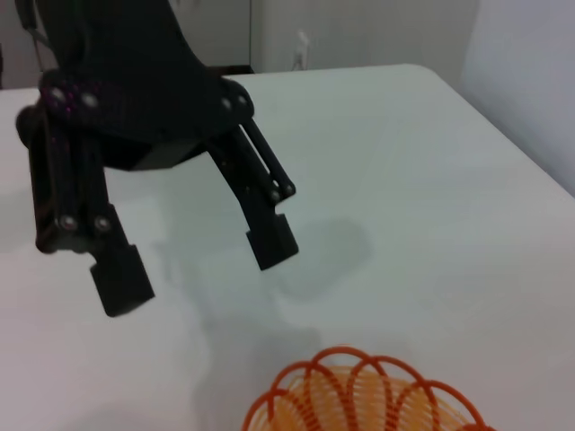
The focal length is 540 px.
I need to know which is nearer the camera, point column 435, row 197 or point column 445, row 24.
point column 435, row 197
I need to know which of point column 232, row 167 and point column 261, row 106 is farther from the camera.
point column 261, row 106
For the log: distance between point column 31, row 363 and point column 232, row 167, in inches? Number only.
8.1
